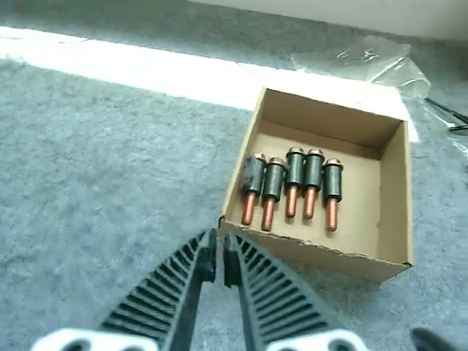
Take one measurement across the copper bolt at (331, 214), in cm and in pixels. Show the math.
Real size ≈ 3.1 cm
Endpoints: (331, 198), (331, 231)
Size in the image = 231 − 198 = 33 px
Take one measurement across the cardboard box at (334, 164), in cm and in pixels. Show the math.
Real size ≈ 15.8 cm
Endpoints: (310, 264), (349, 108)
Size in the image = √((349 − 310)² + (264 − 108)²) = 161 px
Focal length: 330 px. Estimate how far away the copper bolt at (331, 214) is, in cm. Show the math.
Depth = focal length × real size / size in the image = 330 × 3.1 / 33 = 31.0 cm
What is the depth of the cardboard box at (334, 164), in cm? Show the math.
Depth = focal length × real size / size in the image = 330 × 15.8 / 161 = 32.4 cm
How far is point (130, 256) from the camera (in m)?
0.280
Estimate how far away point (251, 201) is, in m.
0.301
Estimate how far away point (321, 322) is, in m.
0.082
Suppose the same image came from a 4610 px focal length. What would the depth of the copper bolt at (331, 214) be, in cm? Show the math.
Depth = focal length × real size / size in the image = 4610 × 3.1 / 33 = 433.1 cm
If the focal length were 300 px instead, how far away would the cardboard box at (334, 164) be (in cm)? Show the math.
Depth = focal length × real size / size in the image = 300 × 15.8 / 161 = 29.4 cm
